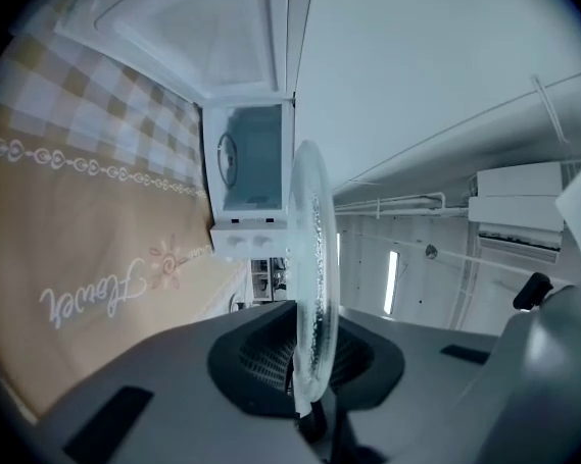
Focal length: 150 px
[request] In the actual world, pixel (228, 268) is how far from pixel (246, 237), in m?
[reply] I'd say 0.23 m.
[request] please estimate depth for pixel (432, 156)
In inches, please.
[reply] I'd say 44 in.
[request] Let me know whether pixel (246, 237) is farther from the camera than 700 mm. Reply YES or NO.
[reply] NO
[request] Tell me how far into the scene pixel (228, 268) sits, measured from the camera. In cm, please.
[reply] That's 56 cm.
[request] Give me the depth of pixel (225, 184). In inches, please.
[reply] Pixel (225, 184) sits about 18 in away.
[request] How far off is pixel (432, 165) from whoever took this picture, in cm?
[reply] The camera is 135 cm from pixel (432, 165).
